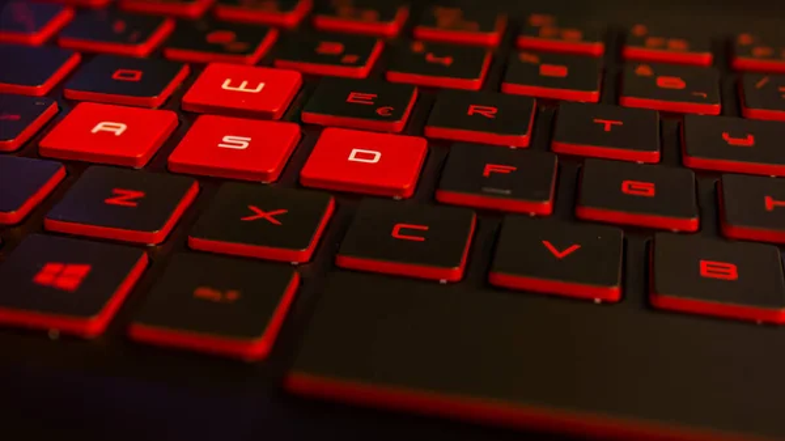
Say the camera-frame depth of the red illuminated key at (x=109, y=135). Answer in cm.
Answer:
14.6
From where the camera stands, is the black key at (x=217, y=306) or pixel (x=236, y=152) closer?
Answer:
black key at (x=217, y=306)
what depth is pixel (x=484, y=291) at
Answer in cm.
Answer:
12.7
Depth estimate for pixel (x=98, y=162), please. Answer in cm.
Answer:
14.3
